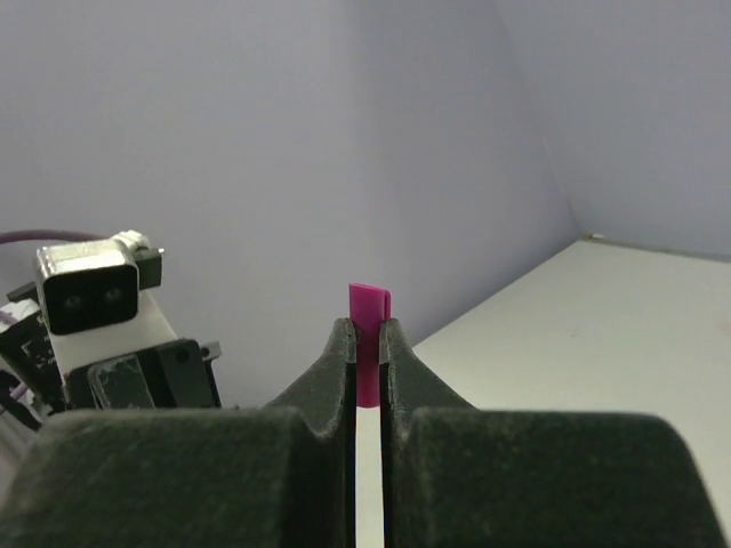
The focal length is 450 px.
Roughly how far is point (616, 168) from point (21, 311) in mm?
830

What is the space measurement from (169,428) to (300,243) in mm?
731

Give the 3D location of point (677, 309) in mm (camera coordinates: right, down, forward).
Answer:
(383, 37, 558)

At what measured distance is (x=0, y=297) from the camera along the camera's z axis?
634 millimetres

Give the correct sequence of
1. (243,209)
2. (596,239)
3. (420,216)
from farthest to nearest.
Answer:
(596,239) → (420,216) → (243,209)

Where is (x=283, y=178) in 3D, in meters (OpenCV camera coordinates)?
(-0.144, -0.164, 0.725)

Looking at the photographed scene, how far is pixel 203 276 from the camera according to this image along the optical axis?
721 millimetres

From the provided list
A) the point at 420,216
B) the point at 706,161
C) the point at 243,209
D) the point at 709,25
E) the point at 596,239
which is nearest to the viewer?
the point at 709,25

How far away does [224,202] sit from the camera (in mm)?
707

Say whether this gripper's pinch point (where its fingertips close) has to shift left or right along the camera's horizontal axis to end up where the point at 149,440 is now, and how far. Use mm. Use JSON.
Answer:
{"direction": "left", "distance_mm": 16}

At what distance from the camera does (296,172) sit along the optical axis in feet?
2.393

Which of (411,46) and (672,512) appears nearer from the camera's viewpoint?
(672,512)

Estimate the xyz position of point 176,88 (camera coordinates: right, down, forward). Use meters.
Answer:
(-0.290, -0.283, 0.656)

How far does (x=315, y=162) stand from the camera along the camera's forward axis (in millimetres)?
734

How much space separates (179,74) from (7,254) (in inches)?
14.01

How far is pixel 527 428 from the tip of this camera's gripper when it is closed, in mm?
116

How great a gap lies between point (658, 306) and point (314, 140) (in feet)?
1.824

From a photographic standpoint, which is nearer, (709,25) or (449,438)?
(449,438)

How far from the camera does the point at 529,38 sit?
2.411ft

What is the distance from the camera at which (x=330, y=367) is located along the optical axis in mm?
100

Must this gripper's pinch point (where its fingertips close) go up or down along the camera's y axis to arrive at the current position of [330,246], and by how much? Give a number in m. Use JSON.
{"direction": "up", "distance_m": 0.074}

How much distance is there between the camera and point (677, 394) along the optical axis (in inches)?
17.72

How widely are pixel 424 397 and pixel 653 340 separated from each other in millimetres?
558

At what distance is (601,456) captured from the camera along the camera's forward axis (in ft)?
0.107

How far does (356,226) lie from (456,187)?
0.644 ft

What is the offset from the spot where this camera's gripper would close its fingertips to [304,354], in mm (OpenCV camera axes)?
(-120, 115, 644)

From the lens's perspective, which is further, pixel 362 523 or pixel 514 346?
pixel 514 346
